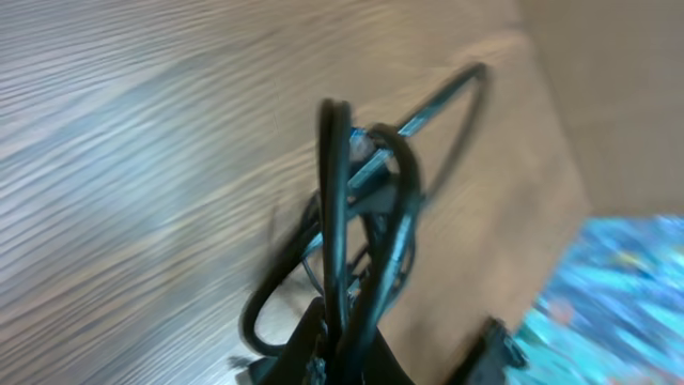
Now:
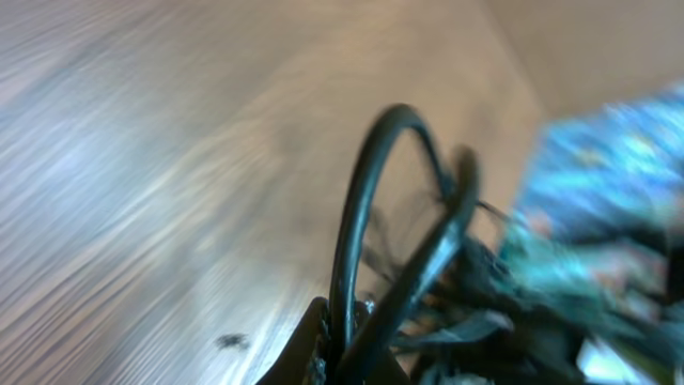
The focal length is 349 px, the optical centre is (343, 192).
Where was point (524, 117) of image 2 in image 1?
[568, 204]
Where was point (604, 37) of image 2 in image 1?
[667, 146]
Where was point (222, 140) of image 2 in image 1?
[281, 168]
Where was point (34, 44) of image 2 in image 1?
[148, 52]
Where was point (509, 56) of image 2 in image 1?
[564, 141]
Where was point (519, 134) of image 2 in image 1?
[561, 220]
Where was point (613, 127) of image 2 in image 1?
[661, 236]
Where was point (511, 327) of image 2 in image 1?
out of view
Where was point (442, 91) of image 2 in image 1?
[493, 163]
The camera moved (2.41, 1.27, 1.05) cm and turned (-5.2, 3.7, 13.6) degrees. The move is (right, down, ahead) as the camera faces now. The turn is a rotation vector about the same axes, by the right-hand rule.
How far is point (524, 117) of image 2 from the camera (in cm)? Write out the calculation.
Match in image 1: (568, 204)
Lens distortion: small
With the camera's turn undone = (568, 204) rotated by (5.2, -3.7, -13.6) degrees = (532, 124)
Disparity in x = 532 − 524 = 8 px, too small to triangulate
Estimated depth ≈ 69.6 cm
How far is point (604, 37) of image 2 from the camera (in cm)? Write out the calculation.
Match in image 1: (667, 146)
Lens distortion: small
With the camera's turn undone = (667, 146) rotated by (5.2, -3.7, -13.6) degrees = (612, 46)
Disparity in y = 46 − 37 = 9 px, too small to triangulate
Estimated depth ≈ 59.9 cm
